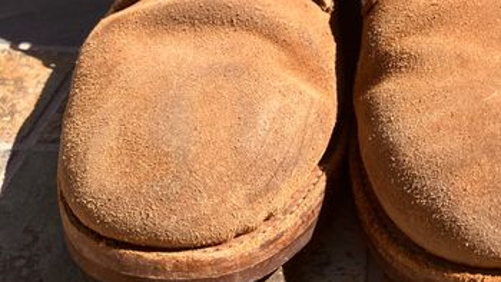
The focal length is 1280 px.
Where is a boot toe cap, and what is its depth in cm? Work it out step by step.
Pixel: (188, 139)
Endpoints: (62, 153), (334, 119)
Size in pixels = √((334 − 62)² + (153 − 119)²) = 274 px
True size ≈ 9.9 cm
Distance from the camera = focal length × true size ÷ size in pixels = 1280 × 9.9 ÷ 274 = 46.2 cm
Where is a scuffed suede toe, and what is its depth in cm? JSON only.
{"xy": [497, 115], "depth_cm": 45.9}
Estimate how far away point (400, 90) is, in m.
0.483
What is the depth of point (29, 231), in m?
0.512
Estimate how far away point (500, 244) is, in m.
0.430
